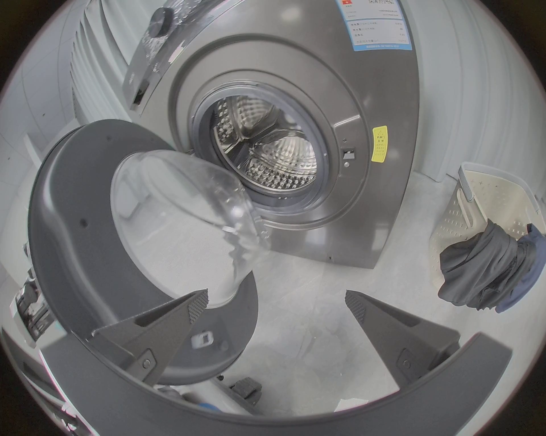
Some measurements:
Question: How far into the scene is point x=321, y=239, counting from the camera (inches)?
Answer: 16.1

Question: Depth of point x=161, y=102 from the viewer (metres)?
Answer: 0.224

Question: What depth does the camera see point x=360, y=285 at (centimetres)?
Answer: 45.4

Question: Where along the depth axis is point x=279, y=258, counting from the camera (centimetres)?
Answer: 65.9

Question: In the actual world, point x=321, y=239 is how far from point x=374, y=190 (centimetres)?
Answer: 22.1

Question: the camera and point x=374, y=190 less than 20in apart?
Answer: Yes

